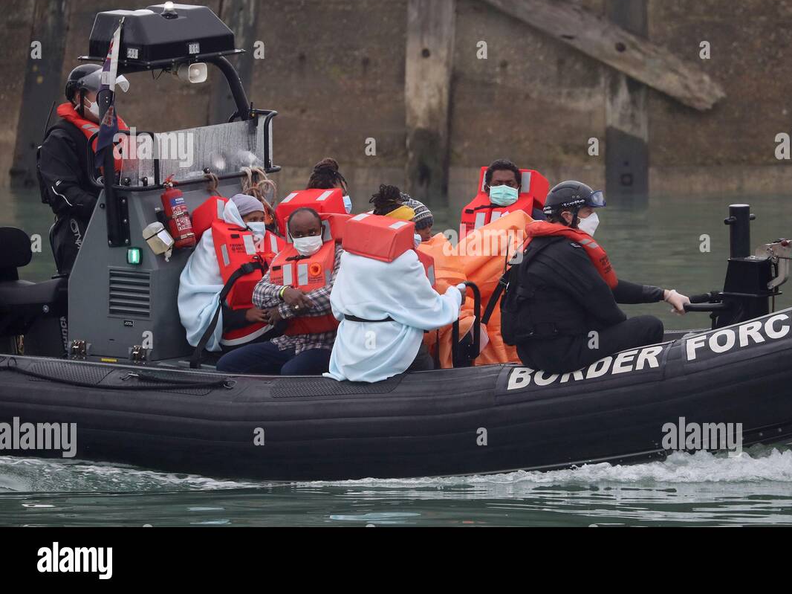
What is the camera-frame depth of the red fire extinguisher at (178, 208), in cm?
1466.4
